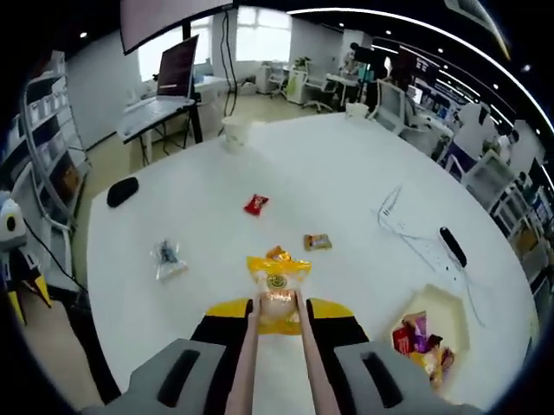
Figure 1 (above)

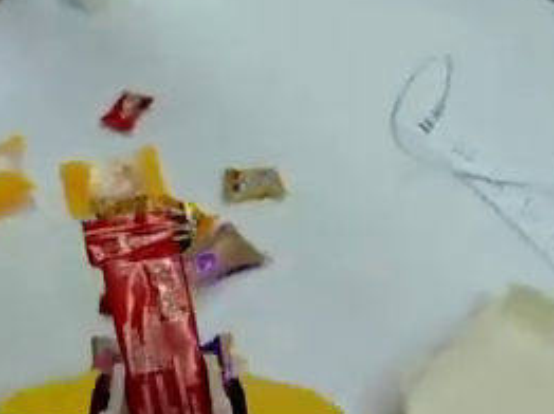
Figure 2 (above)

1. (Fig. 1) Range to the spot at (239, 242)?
28.2 cm
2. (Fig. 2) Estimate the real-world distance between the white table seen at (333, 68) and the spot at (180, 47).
15.6 cm
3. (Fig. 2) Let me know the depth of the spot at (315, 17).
49.2 cm
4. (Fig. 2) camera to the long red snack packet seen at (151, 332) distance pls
13.5 cm
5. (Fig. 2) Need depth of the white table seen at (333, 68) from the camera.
43.4 cm
